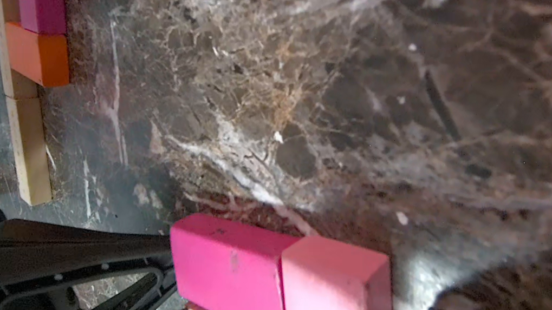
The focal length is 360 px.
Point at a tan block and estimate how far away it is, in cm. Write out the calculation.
Pixel: (24, 108)
Opposite edges: (23, 99), (37, 204)
Apparent size = sqrt((37 - 23)^2 + (204 - 99)^2) = 106 px
Real size: about 7.4 cm
Distance from the camera = focal length * real size / apparent size = 360 * 7.4 / 106 = 25.1 cm
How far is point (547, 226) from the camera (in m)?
0.077
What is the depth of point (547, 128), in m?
0.074
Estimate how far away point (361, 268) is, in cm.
9.6
